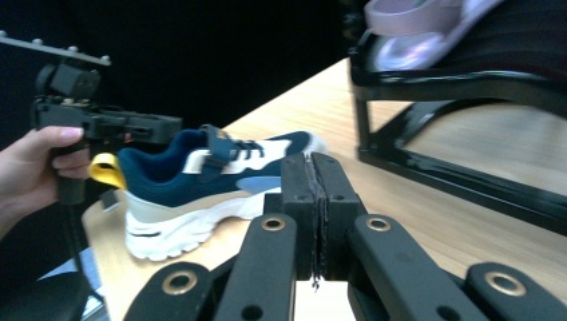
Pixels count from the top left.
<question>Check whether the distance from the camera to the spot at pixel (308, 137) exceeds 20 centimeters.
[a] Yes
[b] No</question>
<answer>a</answer>
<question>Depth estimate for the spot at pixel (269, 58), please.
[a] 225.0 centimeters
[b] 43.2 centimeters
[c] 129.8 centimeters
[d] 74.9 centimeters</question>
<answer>c</answer>
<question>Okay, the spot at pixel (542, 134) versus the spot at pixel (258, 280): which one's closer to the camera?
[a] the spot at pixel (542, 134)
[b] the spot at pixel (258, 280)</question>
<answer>b</answer>
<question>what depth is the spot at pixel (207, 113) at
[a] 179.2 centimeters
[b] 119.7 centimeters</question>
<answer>b</answer>
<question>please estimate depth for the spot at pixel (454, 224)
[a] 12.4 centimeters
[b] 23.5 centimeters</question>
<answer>b</answer>
